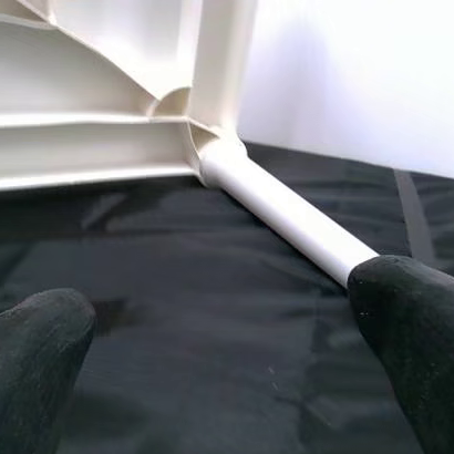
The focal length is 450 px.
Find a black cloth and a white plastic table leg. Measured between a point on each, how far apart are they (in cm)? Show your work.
Black cloth: pixel (234, 406), depth ≈ 22.2 cm
White plastic table leg: pixel (312, 233), depth ≈ 33.0 cm
Offset across the image ≈ 11.7 cm
Depth offset = 33.0 − 22.2 = 10.8 cm
Distance = √(offset across the image² + depth offset²) = √(11.7² + 10.8²) = 15.9 cm
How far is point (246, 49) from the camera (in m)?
0.390
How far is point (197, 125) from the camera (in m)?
0.400
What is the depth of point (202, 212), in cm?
39.3
